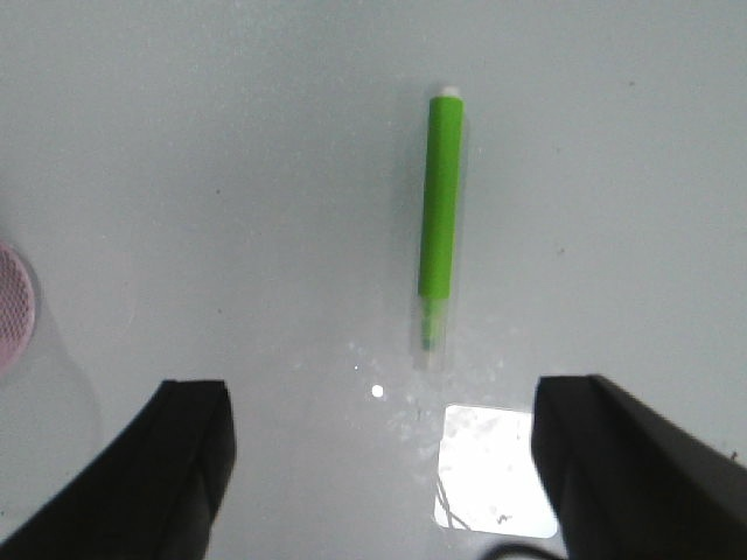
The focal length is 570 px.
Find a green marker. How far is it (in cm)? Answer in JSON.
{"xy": [447, 105], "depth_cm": 26.6}
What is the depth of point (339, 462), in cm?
28.8
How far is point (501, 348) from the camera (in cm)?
28.1
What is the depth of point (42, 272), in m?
0.30
